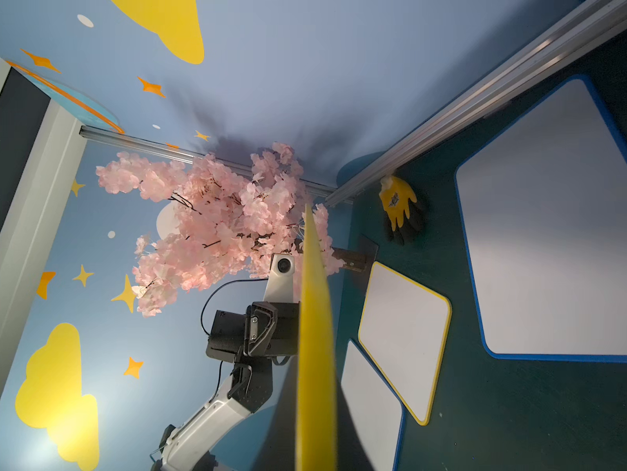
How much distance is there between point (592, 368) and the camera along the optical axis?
27.5 cm

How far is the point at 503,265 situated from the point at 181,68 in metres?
0.603

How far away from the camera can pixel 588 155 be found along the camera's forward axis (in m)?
0.302

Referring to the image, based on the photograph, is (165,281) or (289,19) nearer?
(289,19)

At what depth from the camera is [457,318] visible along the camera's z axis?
0.438 metres

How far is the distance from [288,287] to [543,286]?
32.1 cm

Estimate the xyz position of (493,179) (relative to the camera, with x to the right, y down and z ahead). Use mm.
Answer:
(276, -81, 413)

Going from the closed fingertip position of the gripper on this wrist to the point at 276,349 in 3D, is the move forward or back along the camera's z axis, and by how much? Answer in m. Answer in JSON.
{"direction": "forward", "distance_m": 0.282}

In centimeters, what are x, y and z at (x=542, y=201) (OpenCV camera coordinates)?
(28.6, -4.0, 34.0)

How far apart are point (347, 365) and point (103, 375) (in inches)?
27.28

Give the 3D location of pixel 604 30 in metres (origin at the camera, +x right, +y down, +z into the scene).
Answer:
(0.285, -0.188, 0.261)

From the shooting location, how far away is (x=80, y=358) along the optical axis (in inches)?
28.62

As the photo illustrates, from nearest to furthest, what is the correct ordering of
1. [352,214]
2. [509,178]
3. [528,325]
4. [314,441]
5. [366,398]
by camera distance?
[314,441] < [528,325] < [509,178] < [366,398] < [352,214]

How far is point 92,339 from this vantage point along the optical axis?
73.8cm

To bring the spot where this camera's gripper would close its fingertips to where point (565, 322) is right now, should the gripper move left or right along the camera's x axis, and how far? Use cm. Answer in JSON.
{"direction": "right", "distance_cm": 27.4}

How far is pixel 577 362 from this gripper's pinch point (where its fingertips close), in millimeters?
340

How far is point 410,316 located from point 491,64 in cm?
41.8

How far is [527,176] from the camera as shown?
36.3cm

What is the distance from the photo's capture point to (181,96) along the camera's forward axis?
1.775 feet

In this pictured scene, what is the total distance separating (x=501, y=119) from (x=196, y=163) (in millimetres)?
655

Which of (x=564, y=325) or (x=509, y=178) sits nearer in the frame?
(x=564, y=325)

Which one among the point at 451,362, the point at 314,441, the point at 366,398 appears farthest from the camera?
the point at 366,398

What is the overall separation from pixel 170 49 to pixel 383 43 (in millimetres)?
344

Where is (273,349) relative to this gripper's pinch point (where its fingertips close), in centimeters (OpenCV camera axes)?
(-5.4, 10.4, 28.2)

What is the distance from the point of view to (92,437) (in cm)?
72.3

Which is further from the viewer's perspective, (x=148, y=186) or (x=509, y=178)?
(x=148, y=186)

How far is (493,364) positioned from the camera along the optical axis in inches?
14.57
